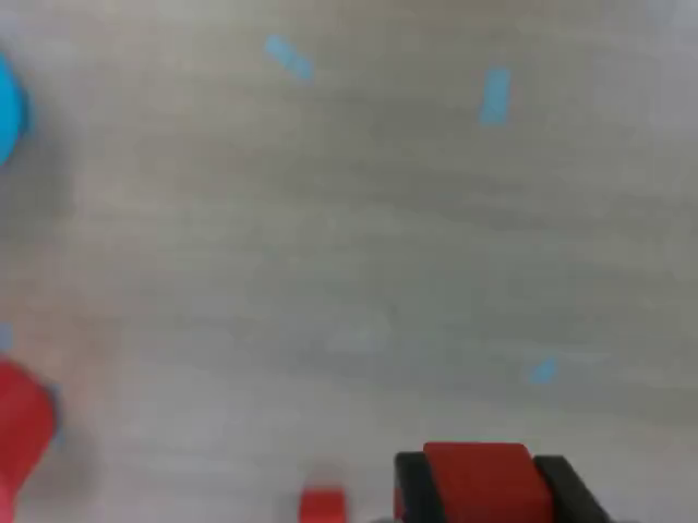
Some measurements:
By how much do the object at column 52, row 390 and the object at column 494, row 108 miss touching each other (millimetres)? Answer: 265
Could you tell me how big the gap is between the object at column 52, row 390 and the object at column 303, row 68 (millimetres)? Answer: 217
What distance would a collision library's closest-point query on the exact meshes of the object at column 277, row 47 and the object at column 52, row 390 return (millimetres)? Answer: 217
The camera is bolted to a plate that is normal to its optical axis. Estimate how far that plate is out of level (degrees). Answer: 24
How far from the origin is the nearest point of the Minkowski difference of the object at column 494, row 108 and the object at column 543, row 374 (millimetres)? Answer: 129
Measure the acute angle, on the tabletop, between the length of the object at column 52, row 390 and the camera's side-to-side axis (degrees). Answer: 87
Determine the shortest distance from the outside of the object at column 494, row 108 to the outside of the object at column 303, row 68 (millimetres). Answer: 76
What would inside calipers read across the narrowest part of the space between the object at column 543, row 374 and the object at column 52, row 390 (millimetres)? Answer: 256
